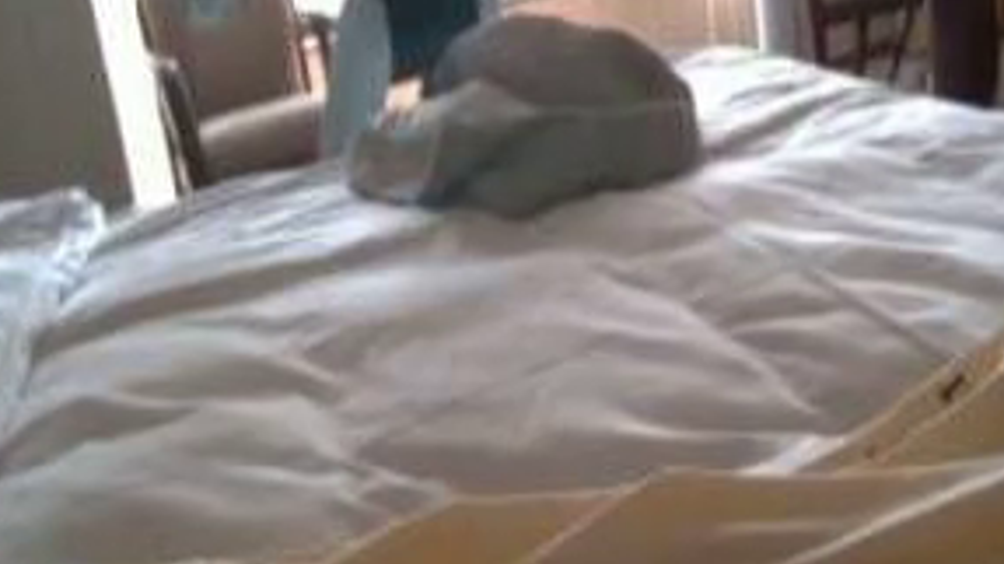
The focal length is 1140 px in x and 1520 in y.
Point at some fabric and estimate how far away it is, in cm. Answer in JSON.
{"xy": [543, 113], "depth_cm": 127.6}
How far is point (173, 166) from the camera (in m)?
3.482
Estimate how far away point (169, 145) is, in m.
3.431
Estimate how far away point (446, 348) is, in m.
0.899
